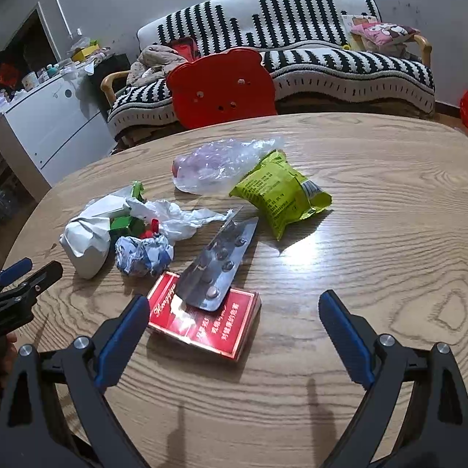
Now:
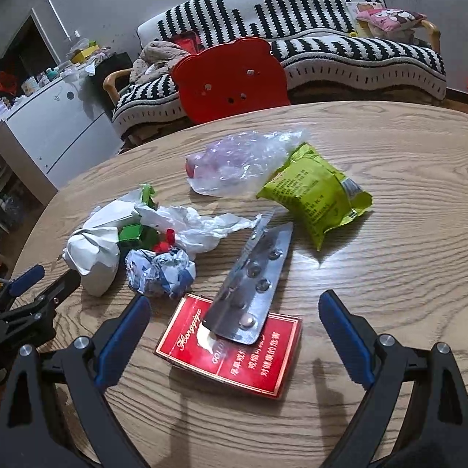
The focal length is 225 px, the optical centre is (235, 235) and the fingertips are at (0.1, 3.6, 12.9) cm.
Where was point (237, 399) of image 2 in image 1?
[202, 365]
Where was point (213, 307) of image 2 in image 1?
[184, 280]
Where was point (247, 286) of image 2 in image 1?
[215, 266]
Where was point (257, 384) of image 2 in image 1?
[218, 346]
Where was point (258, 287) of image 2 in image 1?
[224, 267]
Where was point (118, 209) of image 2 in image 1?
[111, 202]
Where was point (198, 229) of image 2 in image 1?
[178, 220]
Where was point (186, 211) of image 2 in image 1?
[169, 205]
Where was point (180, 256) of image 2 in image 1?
[161, 240]
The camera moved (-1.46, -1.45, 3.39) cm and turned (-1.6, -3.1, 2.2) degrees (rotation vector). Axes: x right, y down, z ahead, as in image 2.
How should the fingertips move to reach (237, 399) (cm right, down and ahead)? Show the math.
Match in image 1: (202, 365)
Lens distortion: too large to triangulate
Depth by eye ~ 12.8 cm
Right of the camera ~ 0.1 cm
Down from the camera ~ 11.6 cm
From the fingertips = (right, down, depth) - fingertips = (0.1, 11.6, 12.8) - (0.1, 3.6, 12.9) = (0.0, 8.0, -0.1) cm
Between the fingers? no
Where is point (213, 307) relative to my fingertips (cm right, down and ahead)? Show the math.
Match in image 1: (184, 280)
Lens distortion: small
Without the rotation = (184, 280) rotated by (1.6, 3.1, -2.2) degrees = (198, 275)
Disparity in y = 275 - 307 = -32 px
Pixels from centre = 275 - 235 = 40 px
Depth = (focal length * move down - pixels from centre * move ahead) / disparity = (225 * (-1.45) - 40 * 3.39) / (-32) = (-326.25 - 135.6) / (-32) = -461.85 / (-32) = 14.4 cm
Right of the camera ~ -1.5 cm
Down from the camera ~ 4.8 cm
From the fingertips = (right, down, depth) - fingertips = (-1.5, 4.8, 14.4) - (0.1, 3.6, 12.9) = (-1.6, 1.2, 1.5) cm
Between the fingers? maybe
